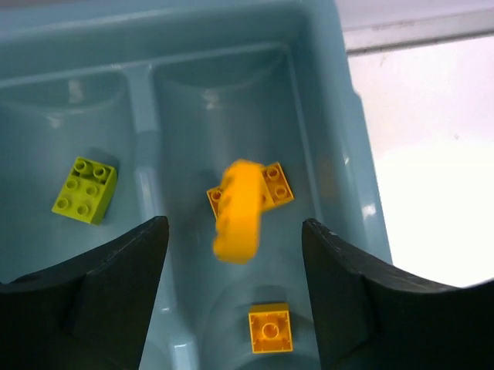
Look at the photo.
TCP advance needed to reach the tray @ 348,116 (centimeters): 6.6
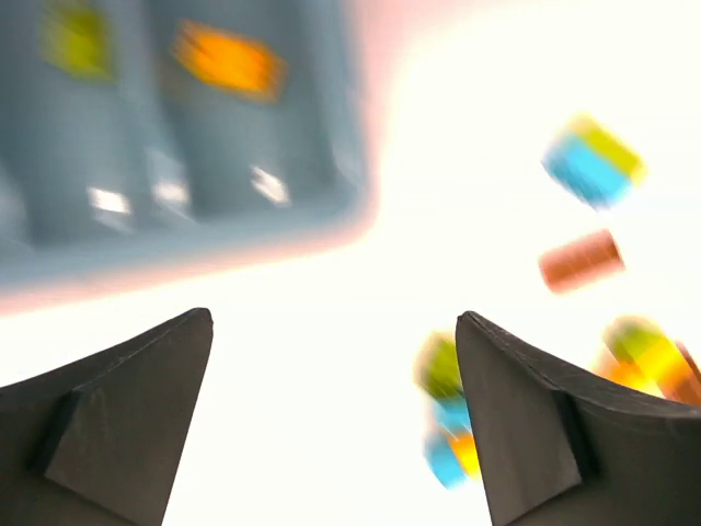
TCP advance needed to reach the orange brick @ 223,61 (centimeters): 24.0
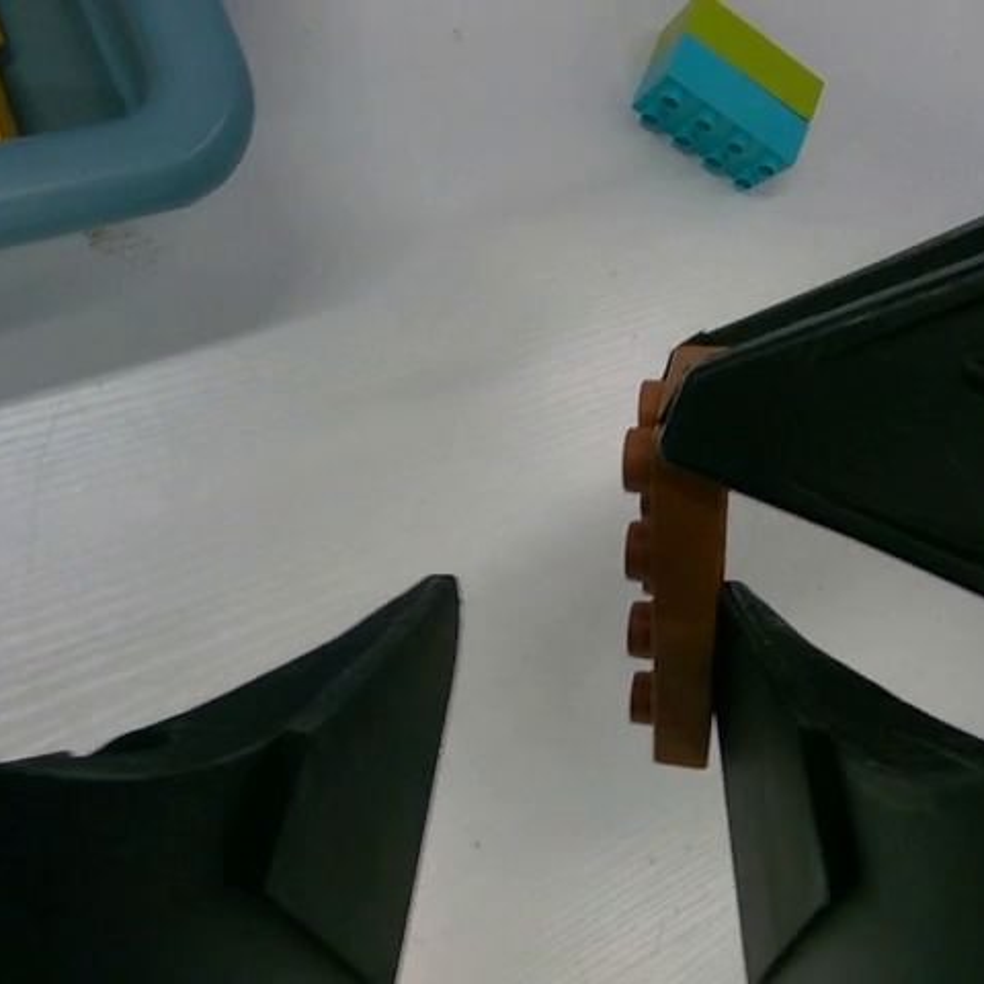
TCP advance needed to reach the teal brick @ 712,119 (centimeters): 22.6
